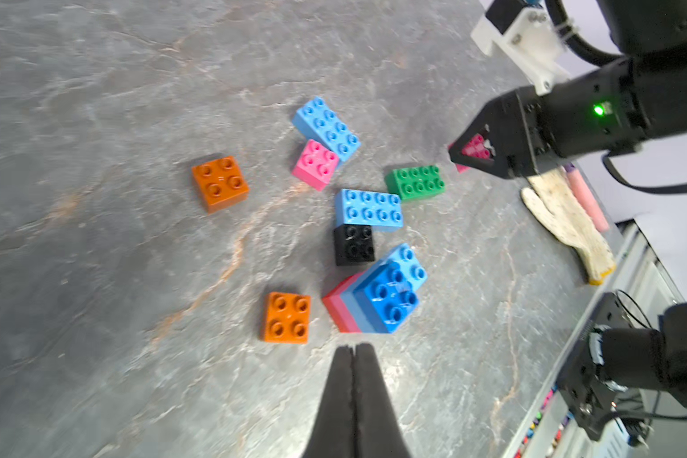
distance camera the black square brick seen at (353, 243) 26.7 centimeters or so.
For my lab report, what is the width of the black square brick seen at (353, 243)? The black square brick seen at (353, 243): about 3.6 centimeters.
